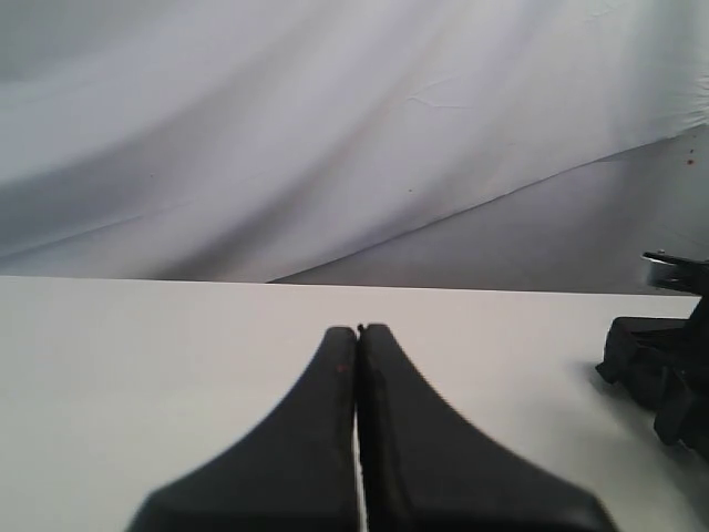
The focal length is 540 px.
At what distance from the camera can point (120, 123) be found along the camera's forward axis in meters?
0.818

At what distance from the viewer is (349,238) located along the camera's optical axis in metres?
0.952

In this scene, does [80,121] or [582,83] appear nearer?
[80,121]

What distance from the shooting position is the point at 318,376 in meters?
0.091

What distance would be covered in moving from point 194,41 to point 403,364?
0.793 meters

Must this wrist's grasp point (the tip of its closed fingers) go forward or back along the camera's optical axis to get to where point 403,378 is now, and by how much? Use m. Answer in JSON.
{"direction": "back", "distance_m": 0.028}

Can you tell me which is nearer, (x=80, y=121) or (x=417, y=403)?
(x=417, y=403)

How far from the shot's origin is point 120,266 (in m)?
0.917

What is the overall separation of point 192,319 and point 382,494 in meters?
0.571

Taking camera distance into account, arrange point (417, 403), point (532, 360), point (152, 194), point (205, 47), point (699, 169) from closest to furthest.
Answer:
point (417, 403)
point (532, 360)
point (205, 47)
point (152, 194)
point (699, 169)

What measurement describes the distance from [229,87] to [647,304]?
65.3 centimetres

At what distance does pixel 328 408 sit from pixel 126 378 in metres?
0.477

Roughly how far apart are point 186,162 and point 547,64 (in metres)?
0.587

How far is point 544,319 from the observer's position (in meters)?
0.656

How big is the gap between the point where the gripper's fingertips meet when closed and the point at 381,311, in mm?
534

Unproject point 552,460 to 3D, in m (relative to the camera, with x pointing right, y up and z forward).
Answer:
(0.156, -0.171, 0.430)

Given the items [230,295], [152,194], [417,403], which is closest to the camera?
[417,403]

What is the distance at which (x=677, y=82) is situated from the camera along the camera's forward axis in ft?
2.901

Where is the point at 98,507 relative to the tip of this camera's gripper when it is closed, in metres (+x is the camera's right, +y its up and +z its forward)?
(-0.171, -0.145, 0.247)

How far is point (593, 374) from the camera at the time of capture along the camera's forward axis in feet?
1.800

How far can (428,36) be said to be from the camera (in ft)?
2.721

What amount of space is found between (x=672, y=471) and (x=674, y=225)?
69.9 centimetres

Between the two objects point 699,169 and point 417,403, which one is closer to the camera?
point 417,403

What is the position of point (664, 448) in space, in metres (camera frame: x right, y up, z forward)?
(0.254, -0.169, 0.449)

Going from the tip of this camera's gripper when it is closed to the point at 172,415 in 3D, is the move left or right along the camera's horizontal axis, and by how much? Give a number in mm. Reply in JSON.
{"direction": "left", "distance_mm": 152}

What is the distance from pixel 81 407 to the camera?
1.514 feet

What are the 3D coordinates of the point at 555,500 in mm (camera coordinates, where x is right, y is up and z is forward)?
(20, -26, 55)
